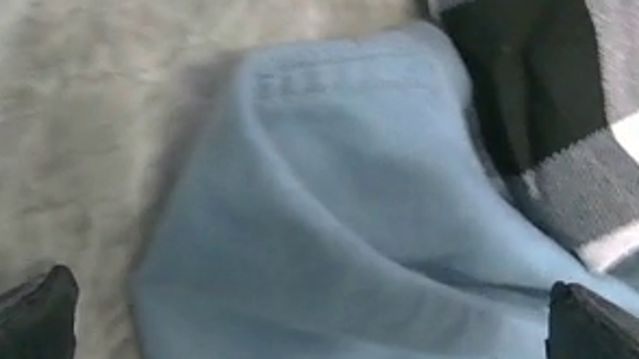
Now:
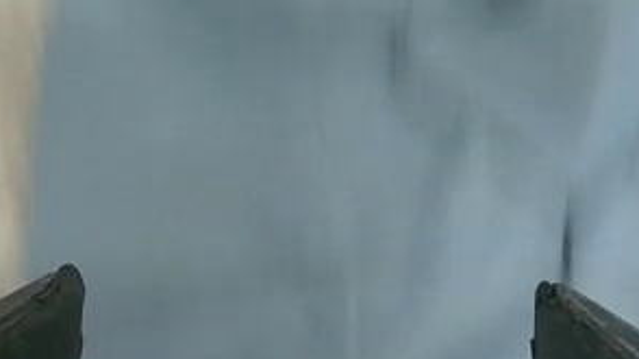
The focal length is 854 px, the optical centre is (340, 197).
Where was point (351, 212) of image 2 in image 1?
out of view
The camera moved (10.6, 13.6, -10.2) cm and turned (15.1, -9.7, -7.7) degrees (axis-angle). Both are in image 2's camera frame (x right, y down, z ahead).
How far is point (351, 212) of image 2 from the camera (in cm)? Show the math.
Match in image 1: out of view, so can't triangulate
Estimated depth ≈ 31.8 cm
